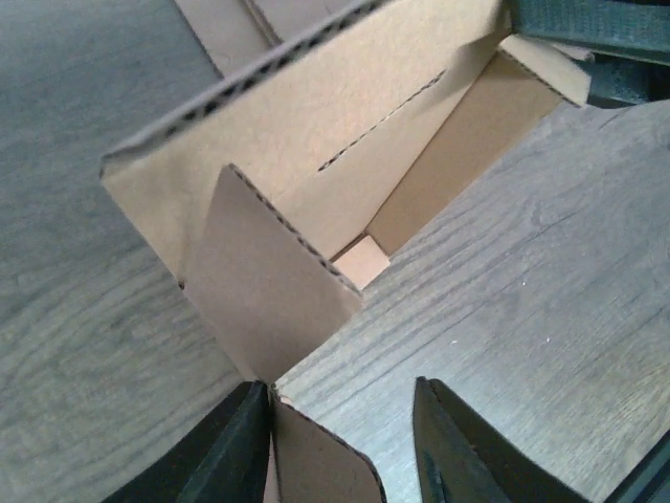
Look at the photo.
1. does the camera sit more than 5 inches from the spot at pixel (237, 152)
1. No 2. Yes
1.
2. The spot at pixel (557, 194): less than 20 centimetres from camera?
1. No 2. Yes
1.
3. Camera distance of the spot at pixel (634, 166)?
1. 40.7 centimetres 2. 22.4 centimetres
1.
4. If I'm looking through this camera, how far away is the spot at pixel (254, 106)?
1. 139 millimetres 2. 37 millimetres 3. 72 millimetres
3.
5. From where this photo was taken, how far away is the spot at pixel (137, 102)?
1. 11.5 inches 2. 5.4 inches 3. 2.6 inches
1.
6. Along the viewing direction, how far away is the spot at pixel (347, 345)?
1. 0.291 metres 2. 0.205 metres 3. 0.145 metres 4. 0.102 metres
1.
